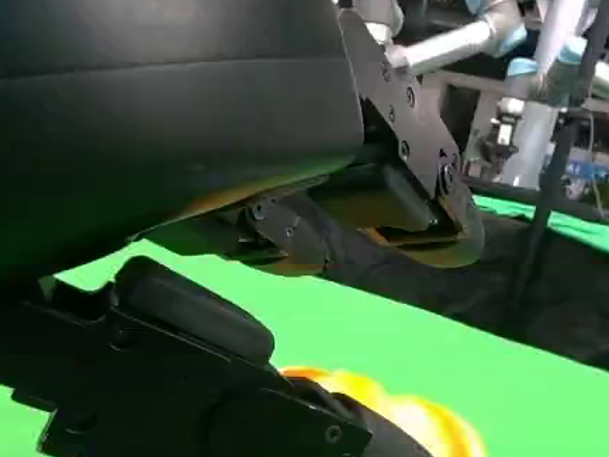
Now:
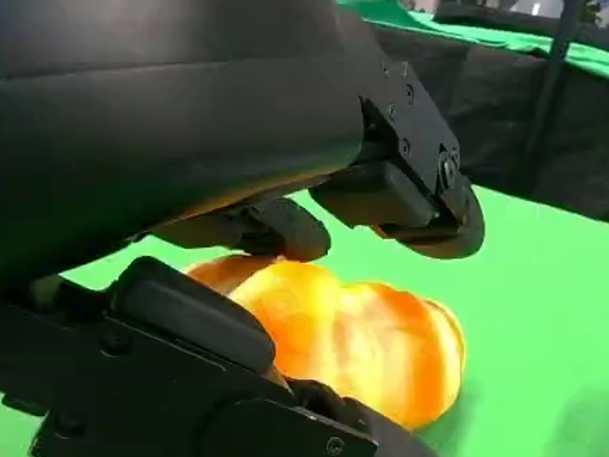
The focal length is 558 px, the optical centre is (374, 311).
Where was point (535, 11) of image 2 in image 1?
[515, 183]
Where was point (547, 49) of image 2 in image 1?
[530, 216]
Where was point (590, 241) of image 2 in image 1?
[579, 382]
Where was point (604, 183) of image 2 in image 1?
[584, 334]
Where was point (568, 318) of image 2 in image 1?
[567, 447]
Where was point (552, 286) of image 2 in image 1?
[549, 419]
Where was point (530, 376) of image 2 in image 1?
out of view
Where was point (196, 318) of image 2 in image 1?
on the gripper
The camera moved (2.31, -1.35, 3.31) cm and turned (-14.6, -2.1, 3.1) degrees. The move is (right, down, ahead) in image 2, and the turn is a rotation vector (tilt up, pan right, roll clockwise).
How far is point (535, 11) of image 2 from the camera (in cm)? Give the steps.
In image 1: (515, 183)
Lens distortion: small
Without the rotation = (515, 183) rotated by (14.6, 2.1, -3.1) degrees = (541, 9)
Parallax in x = 541 - 535 = 6 px, too small to triangulate
Depth ≈ 149.5 cm
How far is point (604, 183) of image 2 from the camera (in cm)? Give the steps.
In image 1: (584, 334)
Lens distortion: small
Without the rotation = (584, 334) rotated by (14.6, 2.1, -3.1) degrees = (610, 177)
Parallax in x = 610 - 604 = 6 px, too small to triangulate
Depth ≈ 84.3 cm
